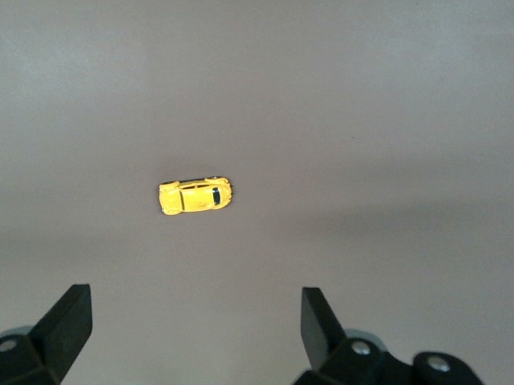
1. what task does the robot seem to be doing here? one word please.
grasping
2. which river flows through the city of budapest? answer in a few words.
the danube river
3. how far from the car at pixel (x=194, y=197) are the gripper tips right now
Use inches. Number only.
13.8
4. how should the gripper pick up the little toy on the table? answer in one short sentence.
close the fingers gently across its narrow sides and lift straight up.
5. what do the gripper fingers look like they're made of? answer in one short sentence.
they look like black plastic or coated metal with metal screws.
